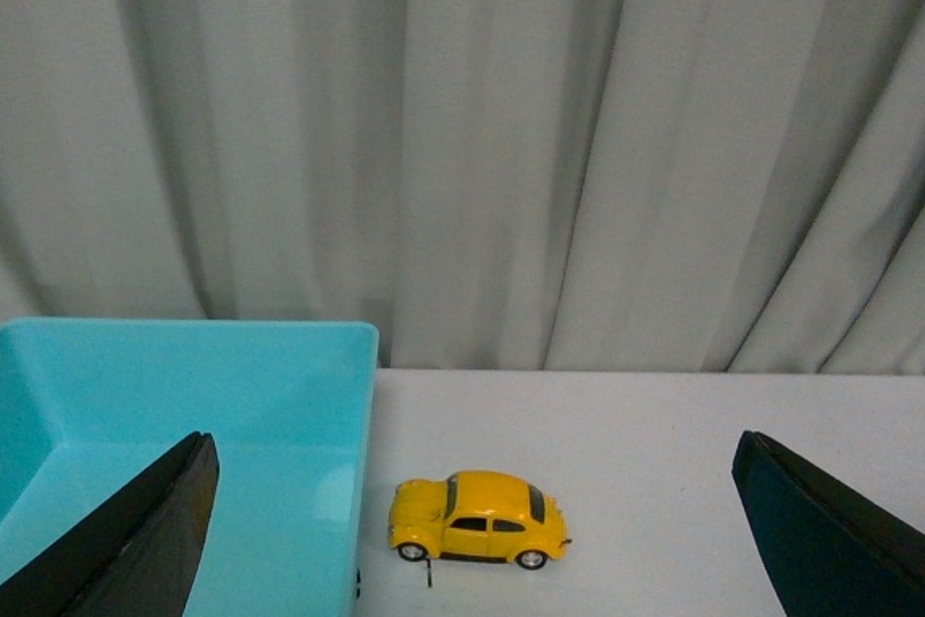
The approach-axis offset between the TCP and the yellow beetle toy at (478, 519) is 0.177 m.
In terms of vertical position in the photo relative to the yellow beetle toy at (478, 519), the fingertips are further up.
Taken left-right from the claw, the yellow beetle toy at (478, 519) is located 0.031 m to the right.
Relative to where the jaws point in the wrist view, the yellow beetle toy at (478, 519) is 0.219 m down.
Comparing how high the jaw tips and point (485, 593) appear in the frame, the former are higher.
